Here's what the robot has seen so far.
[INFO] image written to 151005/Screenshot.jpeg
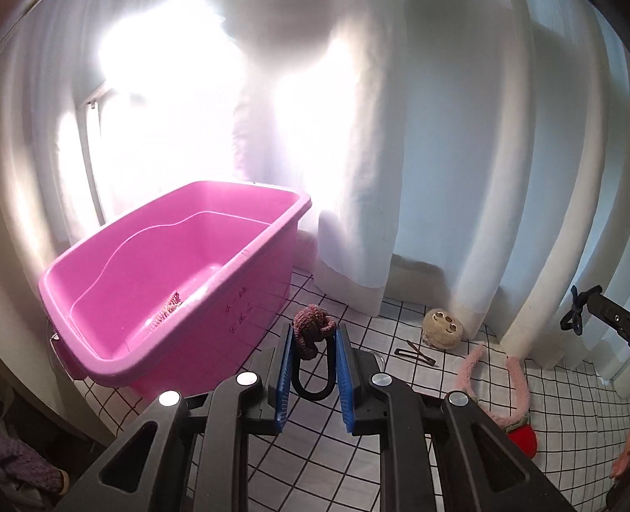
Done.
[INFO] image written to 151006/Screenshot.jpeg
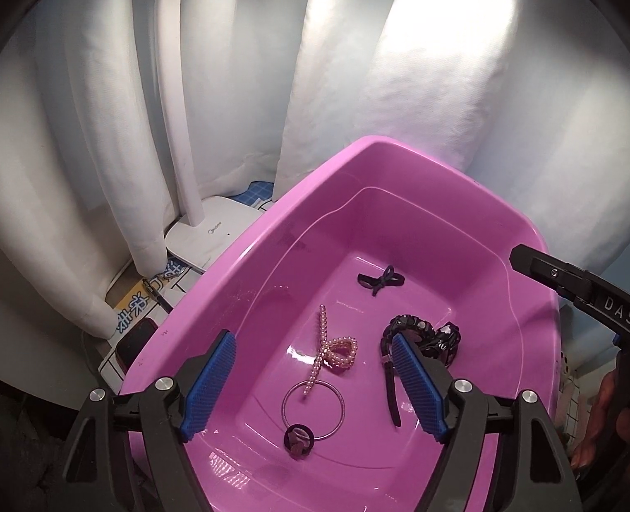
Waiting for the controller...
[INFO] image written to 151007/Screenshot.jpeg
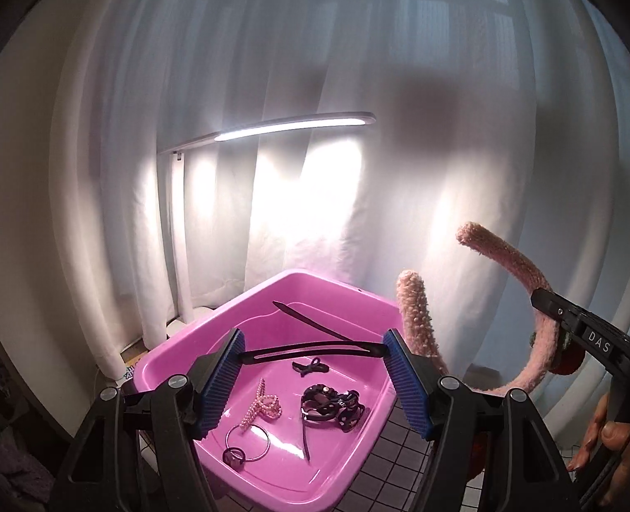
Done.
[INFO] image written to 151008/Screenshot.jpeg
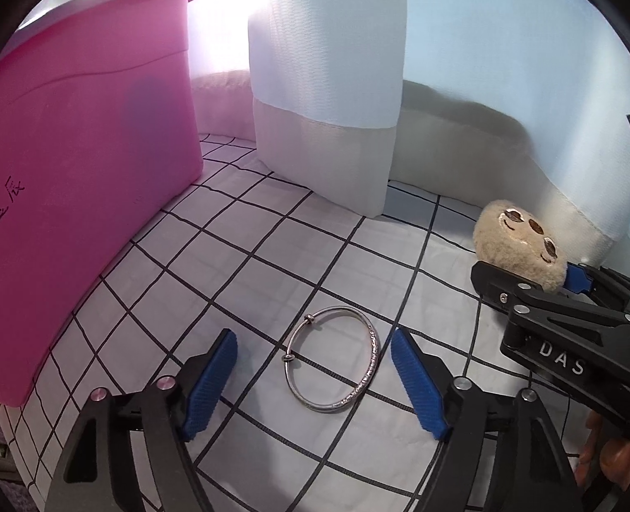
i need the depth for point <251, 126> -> 25 centimetres
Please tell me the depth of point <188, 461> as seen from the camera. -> 4 centimetres
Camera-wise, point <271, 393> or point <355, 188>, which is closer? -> point <271, 393>
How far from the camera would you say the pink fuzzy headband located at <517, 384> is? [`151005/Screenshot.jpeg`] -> 28 centimetres
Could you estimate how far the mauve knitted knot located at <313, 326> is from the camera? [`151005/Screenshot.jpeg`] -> 12 centimetres
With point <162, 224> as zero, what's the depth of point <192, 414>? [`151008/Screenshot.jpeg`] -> -12 centimetres
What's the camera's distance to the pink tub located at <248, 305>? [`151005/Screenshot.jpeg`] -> 28 centimetres
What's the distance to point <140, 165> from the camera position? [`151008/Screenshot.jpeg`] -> 15 centimetres
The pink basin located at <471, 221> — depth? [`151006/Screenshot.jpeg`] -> 27 centimetres
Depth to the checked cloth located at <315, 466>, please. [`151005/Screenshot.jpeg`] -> 22 centimetres
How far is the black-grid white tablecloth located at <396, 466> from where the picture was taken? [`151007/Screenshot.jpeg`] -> 29 centimetres
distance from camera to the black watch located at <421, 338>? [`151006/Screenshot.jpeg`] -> 27 centimetres
